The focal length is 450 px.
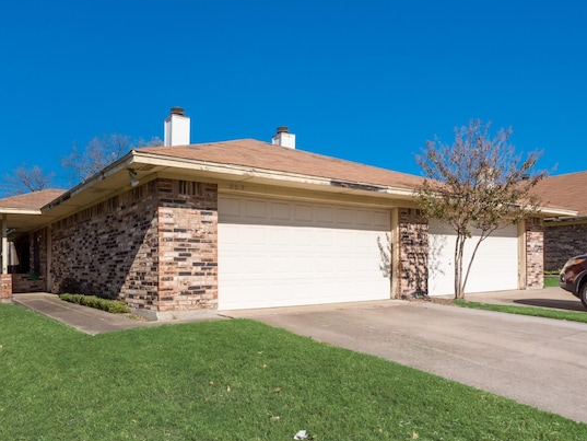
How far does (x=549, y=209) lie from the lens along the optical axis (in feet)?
46.0

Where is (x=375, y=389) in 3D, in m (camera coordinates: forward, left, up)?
(4.09, -0.74, -1.53)

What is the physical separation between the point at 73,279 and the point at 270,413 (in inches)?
456

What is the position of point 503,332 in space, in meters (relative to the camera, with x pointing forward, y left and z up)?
(7.10, -3.27, -1.74)

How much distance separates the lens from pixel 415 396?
3.90m

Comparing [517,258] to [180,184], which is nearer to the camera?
[180,184]

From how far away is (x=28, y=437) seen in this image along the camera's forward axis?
339 centimetres

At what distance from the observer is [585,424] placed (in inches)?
137

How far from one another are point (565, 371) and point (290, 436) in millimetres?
3453

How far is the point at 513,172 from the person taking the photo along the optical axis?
10147 mm

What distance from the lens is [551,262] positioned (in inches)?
762

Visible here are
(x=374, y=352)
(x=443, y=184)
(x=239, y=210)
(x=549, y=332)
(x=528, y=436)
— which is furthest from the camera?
(x=443, y=184)

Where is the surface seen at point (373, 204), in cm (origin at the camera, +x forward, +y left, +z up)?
(1076, -191, 39)

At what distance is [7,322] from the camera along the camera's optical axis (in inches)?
323

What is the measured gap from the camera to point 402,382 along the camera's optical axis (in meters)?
4.24

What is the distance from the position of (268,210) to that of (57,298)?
327 inches

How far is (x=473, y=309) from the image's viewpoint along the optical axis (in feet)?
31.7

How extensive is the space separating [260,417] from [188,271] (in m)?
4.59

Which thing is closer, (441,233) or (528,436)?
(528,436)

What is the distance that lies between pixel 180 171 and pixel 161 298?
2179mm

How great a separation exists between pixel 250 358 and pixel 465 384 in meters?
2.23

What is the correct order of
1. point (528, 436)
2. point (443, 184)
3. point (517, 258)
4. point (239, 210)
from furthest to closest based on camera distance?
1. point (517, 258)
2. point (443, 184)
3. point (239, 210)
4. point (528, 436)

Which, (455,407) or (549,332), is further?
(549,332)
